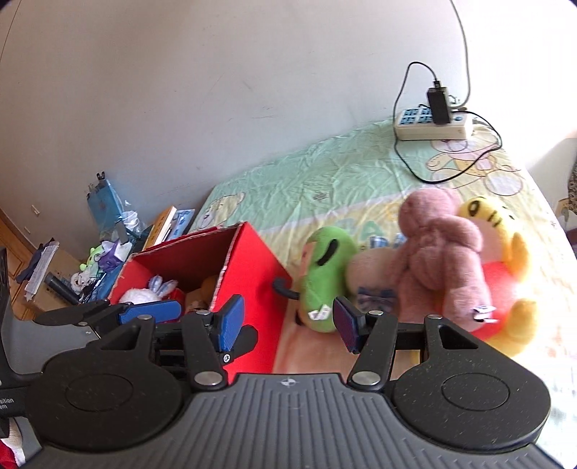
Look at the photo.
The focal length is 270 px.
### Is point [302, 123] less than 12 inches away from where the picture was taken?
No.

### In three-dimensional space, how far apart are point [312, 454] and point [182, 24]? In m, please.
0.746 metres.

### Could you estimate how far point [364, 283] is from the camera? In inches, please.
10.5 inches.

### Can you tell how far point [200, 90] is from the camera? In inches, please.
23.9 inches.

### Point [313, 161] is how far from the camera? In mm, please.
618 millimetres.

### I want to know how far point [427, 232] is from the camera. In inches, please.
8.7 inches.

